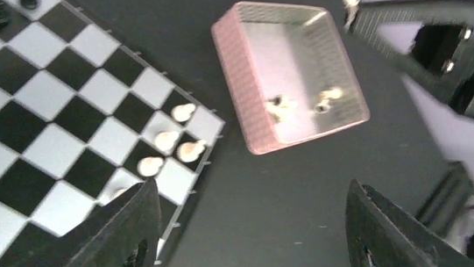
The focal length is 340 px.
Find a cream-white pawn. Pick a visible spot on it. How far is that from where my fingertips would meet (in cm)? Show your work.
Where the fingertips would meet: at (254, 202), depth ≈ 9.6 cm
Cream-white pawn: at (150, 164), depth ≈ 29.1 cm
Ahead = object depth - fingertip depth = 29.1 - 9.6 = 19.5 cm
Right of the fingertips ≈ -8.7 cm
Down from the fingertips ≈ 3.6 cm
Total distance = sqrt(ahead^2 + right^2 + down^2) = sqrt(19.5^2 + (-8.7)^2 + 3.6^2) = 21.7 cm
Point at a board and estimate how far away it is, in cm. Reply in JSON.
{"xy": [70, 106], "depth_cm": 27.8}
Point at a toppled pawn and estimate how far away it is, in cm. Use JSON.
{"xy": [29, 1], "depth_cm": 28.4}
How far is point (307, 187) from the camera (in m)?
0.416
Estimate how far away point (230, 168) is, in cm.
36.4
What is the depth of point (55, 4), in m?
0.303
